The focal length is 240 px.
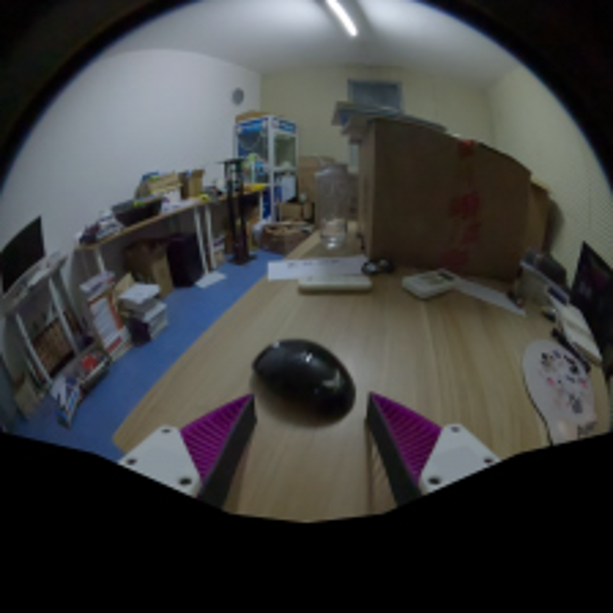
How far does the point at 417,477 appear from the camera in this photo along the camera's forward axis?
63 mm

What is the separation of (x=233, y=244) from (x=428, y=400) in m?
2.547

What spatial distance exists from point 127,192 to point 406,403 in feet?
8.329

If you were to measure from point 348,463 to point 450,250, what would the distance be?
46.7 centimetres

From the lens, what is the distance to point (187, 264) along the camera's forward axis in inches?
75.98

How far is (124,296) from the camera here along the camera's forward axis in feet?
4.120

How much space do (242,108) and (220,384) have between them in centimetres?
417.8

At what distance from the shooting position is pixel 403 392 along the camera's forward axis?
209 millimetres

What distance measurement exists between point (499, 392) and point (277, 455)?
9.40 inches

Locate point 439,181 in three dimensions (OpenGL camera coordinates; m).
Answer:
(0.261, 0.244, -0.371)

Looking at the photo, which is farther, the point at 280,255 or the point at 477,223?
the point at 280,255

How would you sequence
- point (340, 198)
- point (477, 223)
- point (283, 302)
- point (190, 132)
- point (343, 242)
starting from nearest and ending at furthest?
point (283, 302)
point (477, 223)
point (340, 198)
point (343, 242)
point (190, 132)

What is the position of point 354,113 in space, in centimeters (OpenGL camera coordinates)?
(9.9, 40.3, -37.1)

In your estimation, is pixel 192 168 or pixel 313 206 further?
pixel 313 206

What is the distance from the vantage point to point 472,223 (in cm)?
39.4

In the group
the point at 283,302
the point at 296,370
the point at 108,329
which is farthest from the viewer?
the point at 108,329

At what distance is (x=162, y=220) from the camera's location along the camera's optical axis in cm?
201.2

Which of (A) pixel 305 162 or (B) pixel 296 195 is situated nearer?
(A) pixel 305 162

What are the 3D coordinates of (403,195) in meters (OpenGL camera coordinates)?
(0.190, 0.216, -0.407)

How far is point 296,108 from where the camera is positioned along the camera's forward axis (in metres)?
2.996

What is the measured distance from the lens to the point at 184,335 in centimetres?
143.4

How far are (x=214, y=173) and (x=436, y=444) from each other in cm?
342.2

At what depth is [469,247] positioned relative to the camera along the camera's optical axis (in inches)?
16.70
